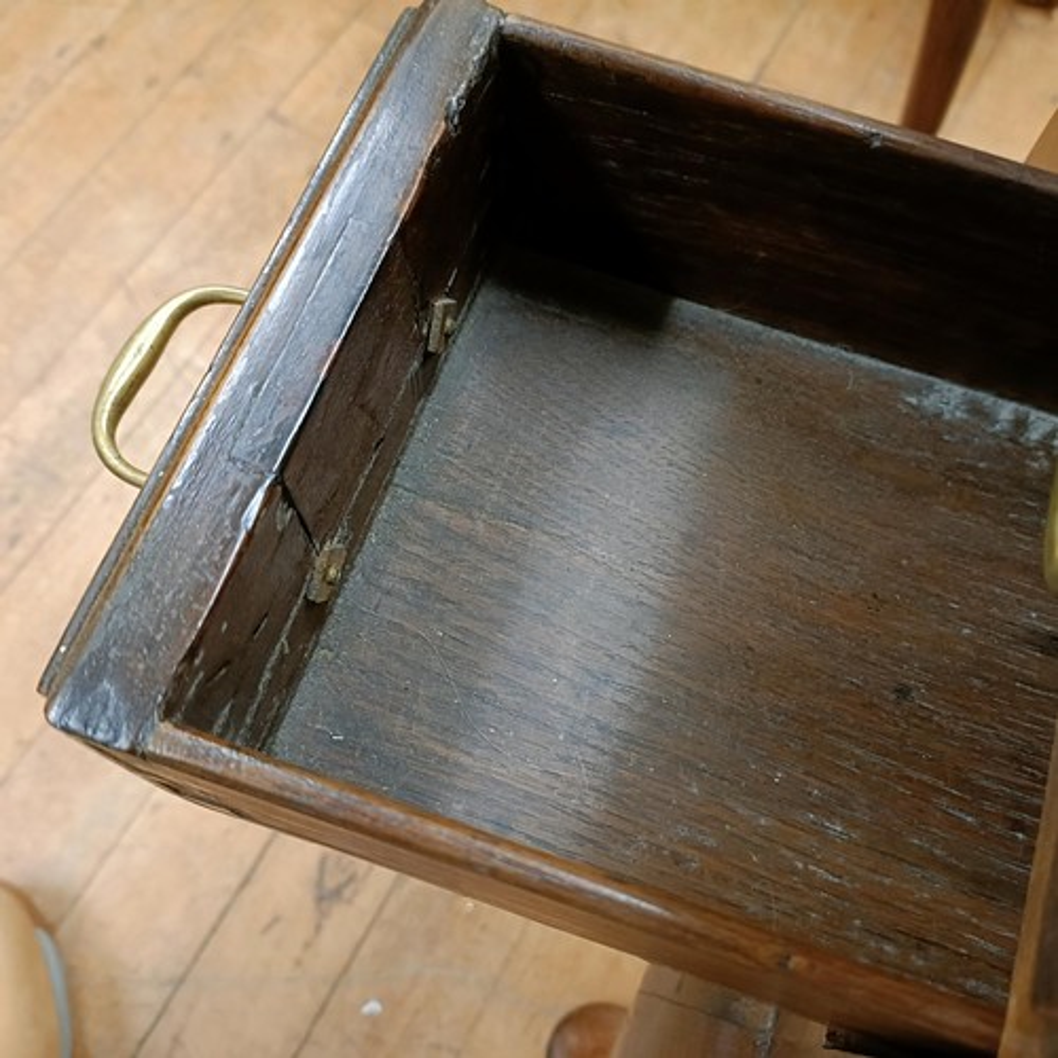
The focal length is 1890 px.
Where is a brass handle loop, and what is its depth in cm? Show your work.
Pixel: (142, 369)
Edge pixels: (98, 451), (197, 286)
Size in pixels = sqrt((197 - 98)**2 + (451 - 286)**2) = 192 px
Actual size ~ 7.5 cm
Depth = focal length * actual size / size in pixels = 1890 * 7.5 / 192 = 73.8 cm
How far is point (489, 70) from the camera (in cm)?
73.4
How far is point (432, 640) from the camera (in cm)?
75.3
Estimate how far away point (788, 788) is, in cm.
73.3
